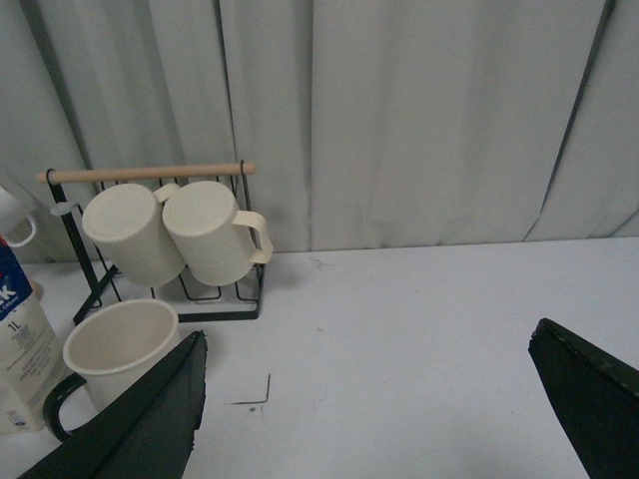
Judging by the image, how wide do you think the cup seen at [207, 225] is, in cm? 8.0cm.
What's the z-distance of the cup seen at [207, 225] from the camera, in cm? 39.3cm.
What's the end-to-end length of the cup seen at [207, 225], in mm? 118mm.
